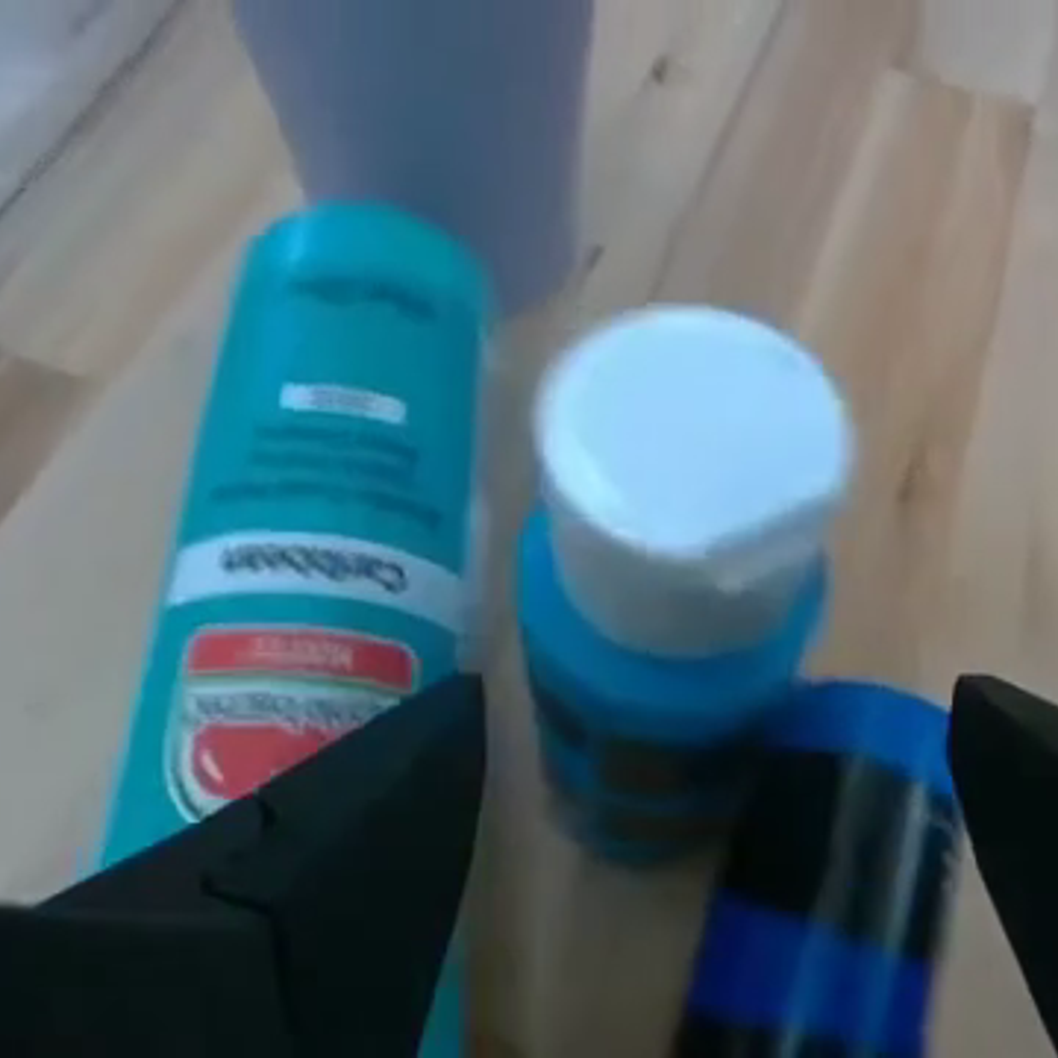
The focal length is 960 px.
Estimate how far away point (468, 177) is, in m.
0.177
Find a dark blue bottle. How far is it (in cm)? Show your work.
Position in the image: (818, 880)
Opposite edges: (728, 863), (948, 902)
Apparent size = sqrt((948 - 728)**2 + (902 - 863)**2) = 223 px
Real size ~ 3.1 cm
Distance = focal length * real size / apparent size = 960 * 3.1 / 223 = 13.3 cm
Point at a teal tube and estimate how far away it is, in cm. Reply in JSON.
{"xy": [310, 601], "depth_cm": 12.6}
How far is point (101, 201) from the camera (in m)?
0.225
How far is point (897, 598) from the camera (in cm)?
18.6
